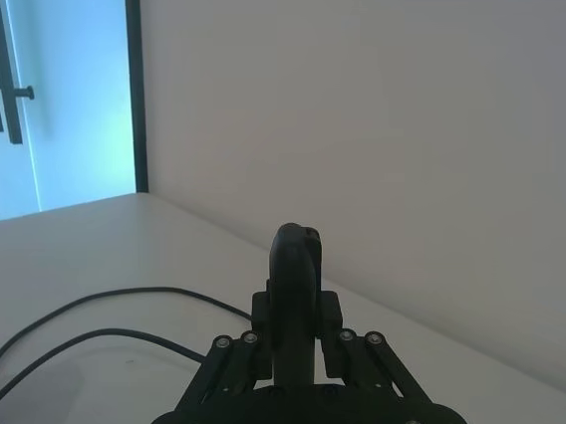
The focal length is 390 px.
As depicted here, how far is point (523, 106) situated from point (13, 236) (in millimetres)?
602

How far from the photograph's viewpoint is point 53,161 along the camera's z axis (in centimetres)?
131.6

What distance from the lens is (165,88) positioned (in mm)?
669

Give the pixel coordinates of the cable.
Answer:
(110, 332)

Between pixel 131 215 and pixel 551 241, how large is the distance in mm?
538

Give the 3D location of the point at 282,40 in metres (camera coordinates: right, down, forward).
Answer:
(-0.001, -0.207, 0.476)

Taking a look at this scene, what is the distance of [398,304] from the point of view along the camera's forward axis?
441 mm

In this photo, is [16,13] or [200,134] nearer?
[200,134]

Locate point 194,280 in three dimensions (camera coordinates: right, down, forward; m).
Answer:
(-0.097, 0.075, 0.428)

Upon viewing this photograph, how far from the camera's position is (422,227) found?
1.329ft

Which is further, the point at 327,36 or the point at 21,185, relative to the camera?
the point at 21,185

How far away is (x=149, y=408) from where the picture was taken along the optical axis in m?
0.260

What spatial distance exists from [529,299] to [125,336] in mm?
354

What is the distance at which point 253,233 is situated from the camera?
0.588m

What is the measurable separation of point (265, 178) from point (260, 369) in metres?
0.414

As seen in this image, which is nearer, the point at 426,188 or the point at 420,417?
the point at 420,417

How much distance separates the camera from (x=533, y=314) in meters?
0.349

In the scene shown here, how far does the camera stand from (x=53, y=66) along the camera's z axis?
3.671 feet
